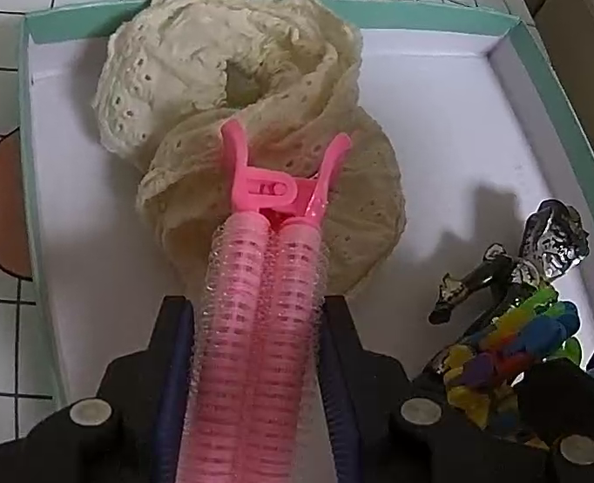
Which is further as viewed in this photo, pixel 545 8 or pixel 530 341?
pixel 545 8

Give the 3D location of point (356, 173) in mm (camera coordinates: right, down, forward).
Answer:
(19, -21, 166)

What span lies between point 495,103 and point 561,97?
0.114 feet

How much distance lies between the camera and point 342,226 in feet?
0.529

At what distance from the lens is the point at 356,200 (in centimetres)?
16.4

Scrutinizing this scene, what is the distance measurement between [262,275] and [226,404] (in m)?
0.028

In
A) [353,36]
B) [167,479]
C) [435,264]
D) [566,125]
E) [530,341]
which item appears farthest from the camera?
[566,125]

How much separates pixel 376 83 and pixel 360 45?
6.7 cm

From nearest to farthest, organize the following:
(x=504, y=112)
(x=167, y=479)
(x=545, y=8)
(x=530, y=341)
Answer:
(x=167, y=479), (x=530, y=341), (x=504, y=112), (x=545, y=8)

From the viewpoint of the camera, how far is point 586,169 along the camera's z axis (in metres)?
0.221

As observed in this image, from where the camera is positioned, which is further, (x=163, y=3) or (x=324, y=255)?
(x=163, y=3)

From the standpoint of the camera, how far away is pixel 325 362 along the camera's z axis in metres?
0.107

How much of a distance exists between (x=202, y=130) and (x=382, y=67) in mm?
117

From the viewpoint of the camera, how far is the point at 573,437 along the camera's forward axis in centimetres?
7.4

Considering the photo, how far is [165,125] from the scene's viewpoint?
0.484 ft

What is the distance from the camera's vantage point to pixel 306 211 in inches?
4.72

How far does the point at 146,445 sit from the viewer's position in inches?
3.01

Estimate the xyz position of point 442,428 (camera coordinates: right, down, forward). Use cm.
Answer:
(2.3, 3.0, 7.8)

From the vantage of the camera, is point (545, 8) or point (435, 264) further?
point (545, 8)

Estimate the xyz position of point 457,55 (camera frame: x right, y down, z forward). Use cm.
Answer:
(8.2, -9.0, 24.7)

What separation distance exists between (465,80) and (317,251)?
168 millimetres

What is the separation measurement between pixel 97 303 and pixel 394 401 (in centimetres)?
10.1

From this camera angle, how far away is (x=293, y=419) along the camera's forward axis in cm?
10.7
